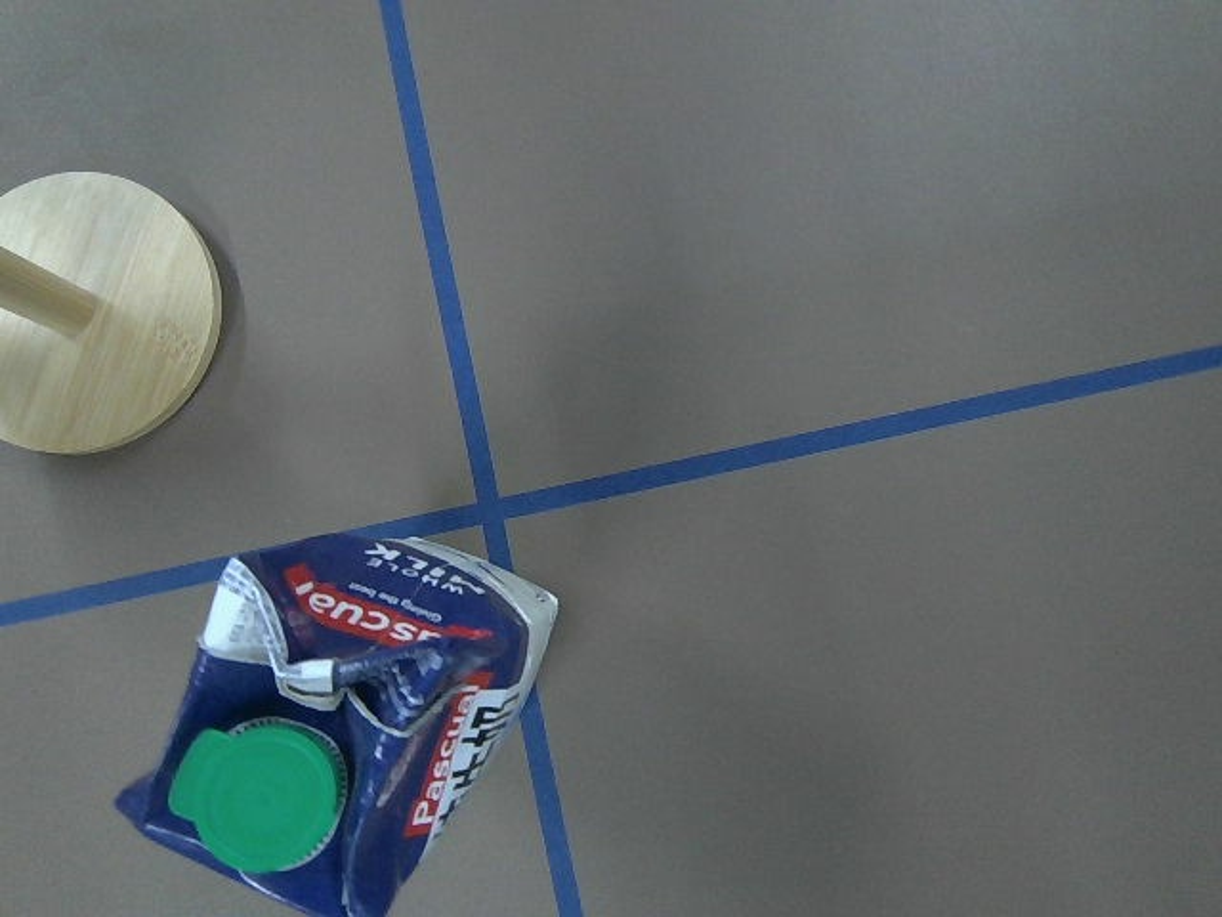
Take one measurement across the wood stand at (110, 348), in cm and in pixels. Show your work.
Physical size ≈ 12.2 cm
Edges: (110, 176), (110, 447)
Size in pixels = 447 − 176 = 271 px
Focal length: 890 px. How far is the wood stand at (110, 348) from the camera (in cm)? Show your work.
Depth = focal length × physical size / size in pixels = 890 × 12.2 / 271 = 40.1 cm
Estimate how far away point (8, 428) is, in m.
0.385
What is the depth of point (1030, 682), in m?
0.390
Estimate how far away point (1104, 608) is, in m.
0.393
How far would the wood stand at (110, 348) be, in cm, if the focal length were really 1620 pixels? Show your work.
Depth = focal length × physical size / size in pixels = 1620 × 12.2 / 271 = 72.9 cm
